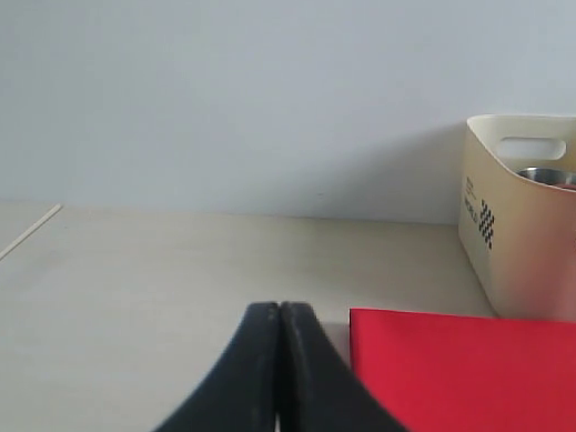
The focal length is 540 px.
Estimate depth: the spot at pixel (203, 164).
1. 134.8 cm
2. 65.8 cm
2
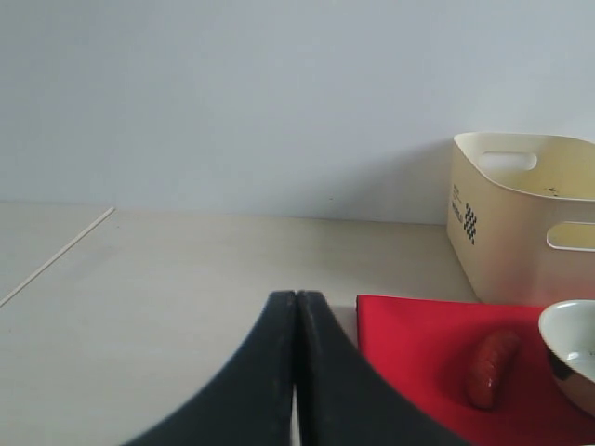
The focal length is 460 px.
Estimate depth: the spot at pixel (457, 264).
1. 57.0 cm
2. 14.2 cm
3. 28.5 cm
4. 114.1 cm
1
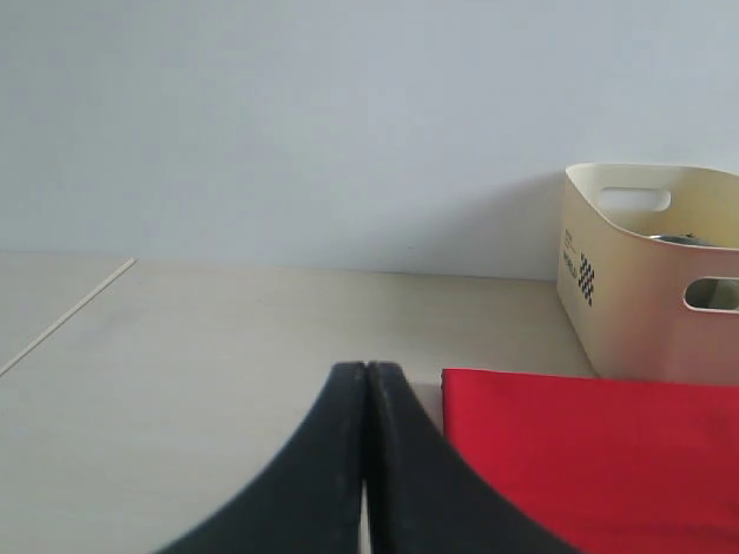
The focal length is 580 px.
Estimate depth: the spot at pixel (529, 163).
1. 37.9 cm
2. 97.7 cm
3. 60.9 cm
3
